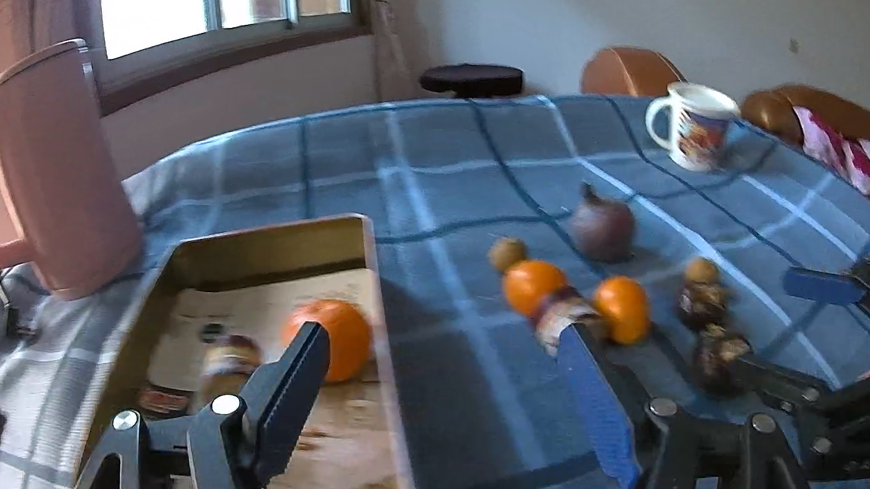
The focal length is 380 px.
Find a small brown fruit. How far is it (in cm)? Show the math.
Position in the image: (505, 254)
Endpoints: (490, 263), (523, 242)
Span in the image = sqrt((523 - 490)^2 + (263 - 242)^2) = 39 px
Real span: about 2.6 cm
Depth = focal length * real span / span in the image = 380 * 2.6 / 39 = 25.3 cm
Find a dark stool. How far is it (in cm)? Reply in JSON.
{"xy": [467, 80], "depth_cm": 199.6}
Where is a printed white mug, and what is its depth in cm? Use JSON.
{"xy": [702, 113], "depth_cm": 36.5}
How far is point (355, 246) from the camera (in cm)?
25.5
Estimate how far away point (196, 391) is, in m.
0.17
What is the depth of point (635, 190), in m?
0.35
